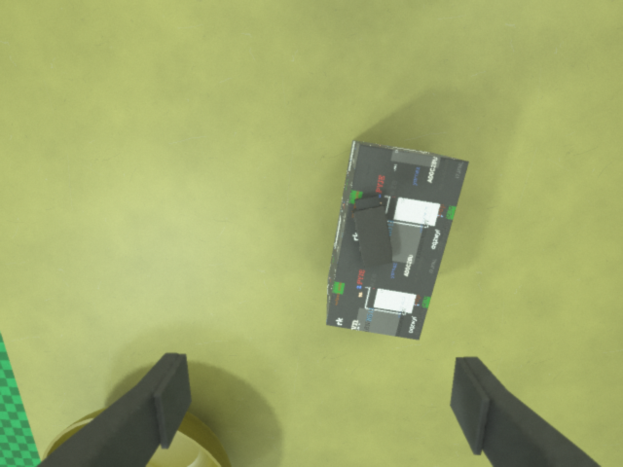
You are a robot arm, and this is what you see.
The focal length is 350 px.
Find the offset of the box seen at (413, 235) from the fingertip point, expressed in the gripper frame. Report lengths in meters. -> right: 0.059, up: 0.021 and forward: 0.110
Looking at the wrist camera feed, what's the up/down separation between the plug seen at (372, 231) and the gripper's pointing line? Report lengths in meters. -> up: 0.026
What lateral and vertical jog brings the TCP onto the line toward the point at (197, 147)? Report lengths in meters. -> left: 0.103 and up: 0.073
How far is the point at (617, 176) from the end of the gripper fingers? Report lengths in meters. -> 0.304
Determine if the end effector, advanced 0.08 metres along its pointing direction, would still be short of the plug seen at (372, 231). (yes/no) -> yes
